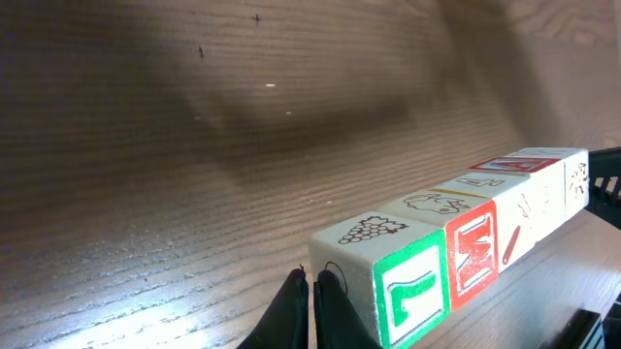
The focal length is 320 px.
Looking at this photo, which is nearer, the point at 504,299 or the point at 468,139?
the point at 468,139

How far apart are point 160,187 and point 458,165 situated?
0.245 m

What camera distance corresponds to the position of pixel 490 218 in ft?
0.363

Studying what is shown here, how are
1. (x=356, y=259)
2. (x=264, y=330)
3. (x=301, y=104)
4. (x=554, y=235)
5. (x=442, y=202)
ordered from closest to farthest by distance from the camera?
(x=264, y=330)
(x=356, y=259)
(x=442, y=202)
(x=301, y=104)
(x=554, y=235)

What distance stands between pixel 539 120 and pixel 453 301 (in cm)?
40.0

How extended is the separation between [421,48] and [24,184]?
25.9 cm

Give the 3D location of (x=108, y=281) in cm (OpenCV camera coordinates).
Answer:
(-8.3, 4.3, 12.6)

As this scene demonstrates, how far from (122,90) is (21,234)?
65 millimetres

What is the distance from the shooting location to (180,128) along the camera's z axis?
0.473 feet

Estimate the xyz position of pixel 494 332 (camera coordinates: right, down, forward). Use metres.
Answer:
(0.180, 0.156, 0.309)

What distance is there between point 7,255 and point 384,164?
0.652 feet

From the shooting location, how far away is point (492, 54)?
0.325 meters

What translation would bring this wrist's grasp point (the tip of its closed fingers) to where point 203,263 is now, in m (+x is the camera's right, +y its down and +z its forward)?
(-0.051, 0.008, 0.054)

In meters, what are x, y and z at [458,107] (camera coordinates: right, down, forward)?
(0.131, -0.062, 0.283)

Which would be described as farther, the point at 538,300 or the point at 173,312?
the point at 538,300

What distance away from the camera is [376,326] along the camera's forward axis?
0.082 meters

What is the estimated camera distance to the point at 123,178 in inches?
5.14

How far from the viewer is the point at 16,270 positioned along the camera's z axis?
0.363 ft

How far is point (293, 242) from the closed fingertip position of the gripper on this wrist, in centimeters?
8.4

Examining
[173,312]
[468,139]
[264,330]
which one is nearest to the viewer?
[264,330]

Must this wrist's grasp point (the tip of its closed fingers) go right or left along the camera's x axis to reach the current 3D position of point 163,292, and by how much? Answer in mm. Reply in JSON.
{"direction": "left", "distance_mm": 65}

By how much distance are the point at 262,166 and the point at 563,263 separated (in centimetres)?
47.0

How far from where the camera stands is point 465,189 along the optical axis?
12.6 centimetres

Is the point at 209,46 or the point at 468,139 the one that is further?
the point at 468,139

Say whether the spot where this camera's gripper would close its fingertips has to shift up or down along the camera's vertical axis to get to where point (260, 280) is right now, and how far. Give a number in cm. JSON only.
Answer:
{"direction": "down", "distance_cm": 2.2}

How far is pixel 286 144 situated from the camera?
17.7 cm

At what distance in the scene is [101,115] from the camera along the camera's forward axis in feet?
0.414
